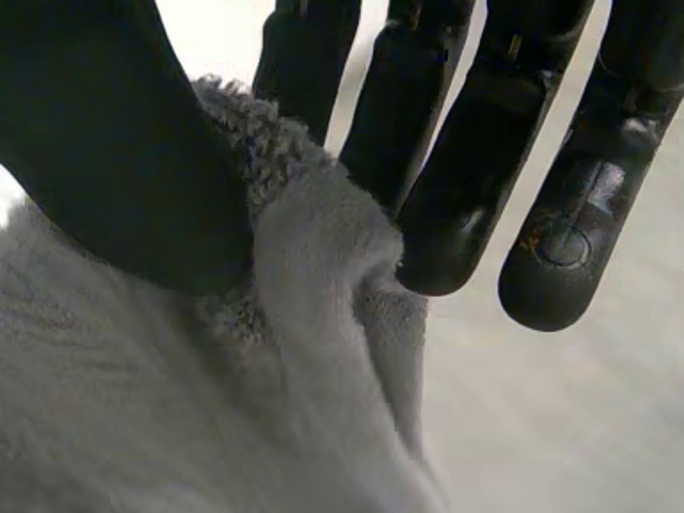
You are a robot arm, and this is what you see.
Which one is farther, camera-wise: the spot at (x=215, y=48) or the spot at (x=569, y=375)?
the spot at (x=215, y=48)
Which one is farther, camera-wise: the spot at (x=173, y=4) or the spot at (x=487, y=462)?
the spot at (x=173, y=4)
what is distance of the spot at (x=443, y=423) to the camera
A rough figure will do. Spell it out.
six hundred eighteen millimetres
Checking: how far is the spot at (x=533, y=396) from my camera right now? A rough figure will do. Spell it out.
five hundred ninety-four millimetres
